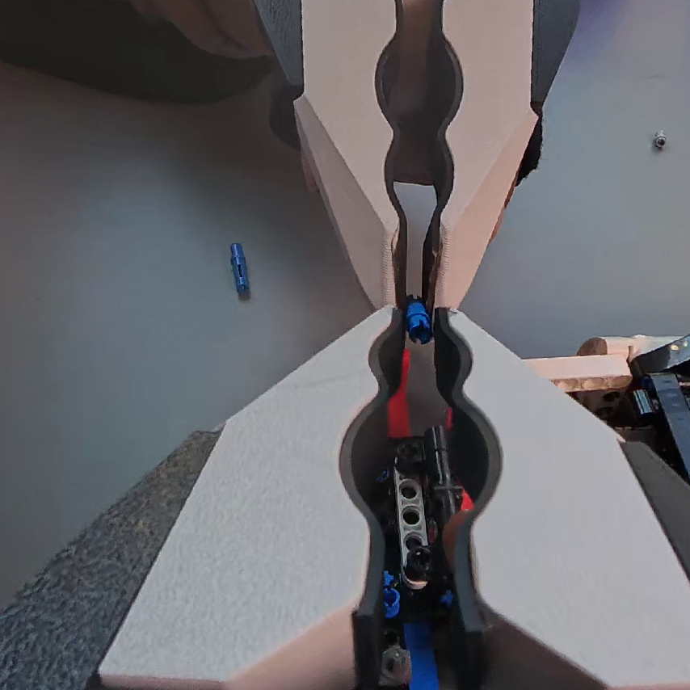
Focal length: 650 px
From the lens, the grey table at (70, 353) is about 10 in away.
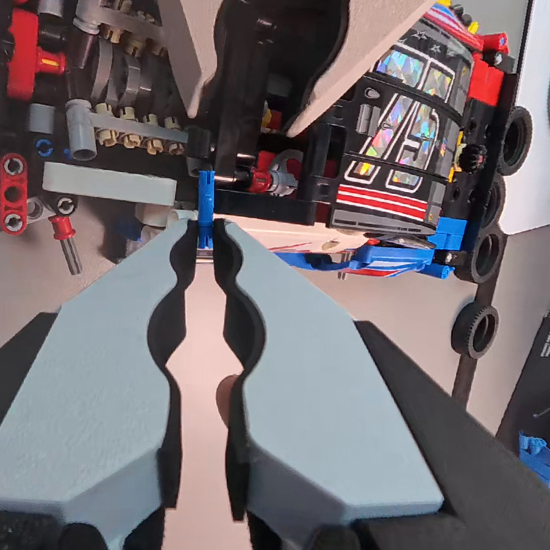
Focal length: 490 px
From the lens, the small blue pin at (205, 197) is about 6 in away.
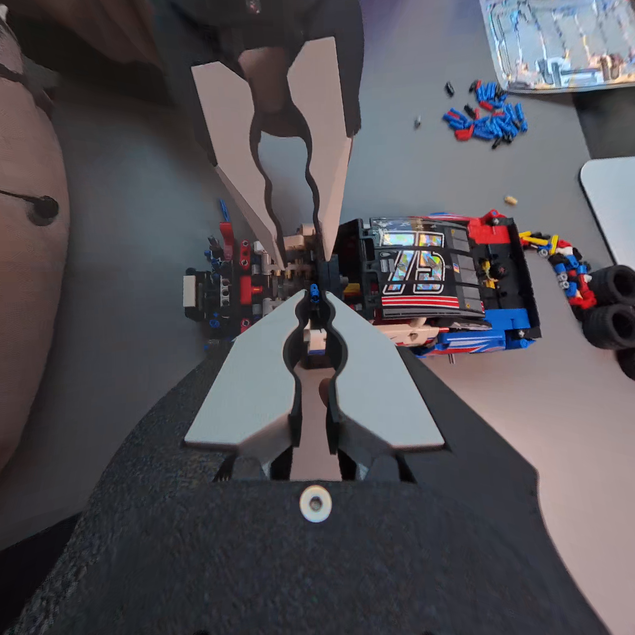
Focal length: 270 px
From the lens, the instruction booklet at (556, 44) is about 13 in away.
